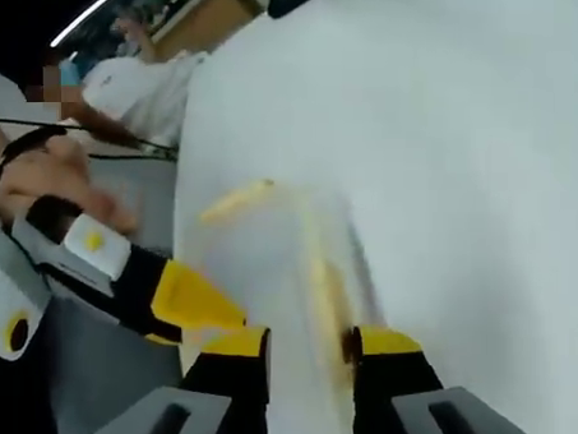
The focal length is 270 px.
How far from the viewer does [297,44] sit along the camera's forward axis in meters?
0.328

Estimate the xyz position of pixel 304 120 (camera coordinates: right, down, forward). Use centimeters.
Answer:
(1.5, -10.1, 27.1)

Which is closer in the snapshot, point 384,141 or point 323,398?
point 323,398

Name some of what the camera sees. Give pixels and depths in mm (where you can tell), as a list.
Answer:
- yellow latch (328,292)
- container (272,268): 239 mm

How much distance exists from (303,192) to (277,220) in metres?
0.035

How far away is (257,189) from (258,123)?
9.3cm

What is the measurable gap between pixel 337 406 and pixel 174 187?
0.373 meters

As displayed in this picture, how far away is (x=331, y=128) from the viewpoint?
0.247 metres

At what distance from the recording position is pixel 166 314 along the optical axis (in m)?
0.106

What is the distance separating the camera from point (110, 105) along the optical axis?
0.652 metres

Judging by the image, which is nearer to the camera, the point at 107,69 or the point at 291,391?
the point at 291,391

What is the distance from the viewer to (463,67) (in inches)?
7.04

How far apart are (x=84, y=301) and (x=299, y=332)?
0.171 m

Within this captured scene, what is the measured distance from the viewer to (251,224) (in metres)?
0.270

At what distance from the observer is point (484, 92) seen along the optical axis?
16.3cm

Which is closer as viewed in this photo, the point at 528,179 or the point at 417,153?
the point at 528,179

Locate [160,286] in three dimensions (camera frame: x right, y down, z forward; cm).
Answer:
(-5.7, 3.1, 10.7)

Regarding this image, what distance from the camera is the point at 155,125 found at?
0.737 meters
